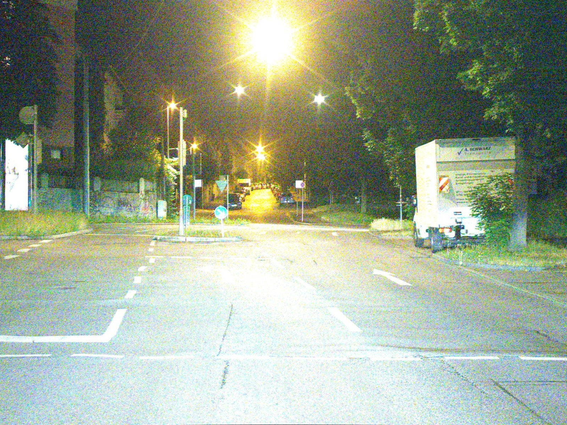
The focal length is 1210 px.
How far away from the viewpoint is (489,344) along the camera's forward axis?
12899mm

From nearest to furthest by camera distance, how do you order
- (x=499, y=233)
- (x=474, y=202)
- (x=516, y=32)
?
1. (x=516, y=32)
2. (x=499, y=233)
3. (x=474, y=202)

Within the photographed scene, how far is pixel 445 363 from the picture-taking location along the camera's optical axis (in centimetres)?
1129

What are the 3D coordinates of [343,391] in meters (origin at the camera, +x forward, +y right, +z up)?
(9.61, 0.47, -1.40)

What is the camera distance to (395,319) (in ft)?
50.6

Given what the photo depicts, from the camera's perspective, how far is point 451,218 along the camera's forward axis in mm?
31579

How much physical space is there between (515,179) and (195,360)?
770 inches

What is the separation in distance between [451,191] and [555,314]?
15.2 metres

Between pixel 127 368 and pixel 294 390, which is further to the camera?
pixel 127 368

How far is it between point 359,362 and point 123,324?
3.82 m

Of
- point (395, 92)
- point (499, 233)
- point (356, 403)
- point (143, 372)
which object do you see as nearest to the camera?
point (356, 403)

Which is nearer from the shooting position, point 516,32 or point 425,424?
point 425,424

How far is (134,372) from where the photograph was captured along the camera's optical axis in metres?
10.6

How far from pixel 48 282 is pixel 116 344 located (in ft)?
27.6

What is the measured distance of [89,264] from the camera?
2546cm

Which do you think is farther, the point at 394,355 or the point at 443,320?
the point at 443,320

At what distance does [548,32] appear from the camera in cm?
2918

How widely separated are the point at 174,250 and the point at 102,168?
39408 millimetres

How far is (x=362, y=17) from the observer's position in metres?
44.0

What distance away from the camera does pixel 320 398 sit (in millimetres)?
9246

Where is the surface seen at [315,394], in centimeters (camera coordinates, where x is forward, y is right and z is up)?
(956, 26, -142)

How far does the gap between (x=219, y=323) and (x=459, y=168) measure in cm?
1799

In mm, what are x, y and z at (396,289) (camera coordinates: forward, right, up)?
(20455, 1893, -1291)
